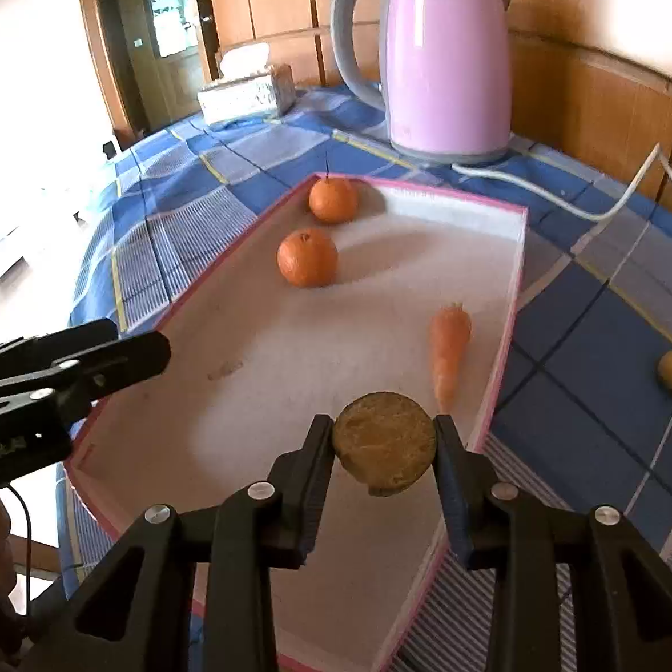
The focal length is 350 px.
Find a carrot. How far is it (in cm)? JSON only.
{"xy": [450, 352], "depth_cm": 17.7}
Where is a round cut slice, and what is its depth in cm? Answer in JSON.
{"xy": [385, 442], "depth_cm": 10.7}
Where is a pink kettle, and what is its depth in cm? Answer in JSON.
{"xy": [447, 58], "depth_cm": 26.2}
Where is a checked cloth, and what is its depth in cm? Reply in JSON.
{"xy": [590, 309], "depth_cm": 21.6}
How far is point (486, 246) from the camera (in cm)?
25.2
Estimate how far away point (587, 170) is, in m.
0.34
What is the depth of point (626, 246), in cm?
25.9
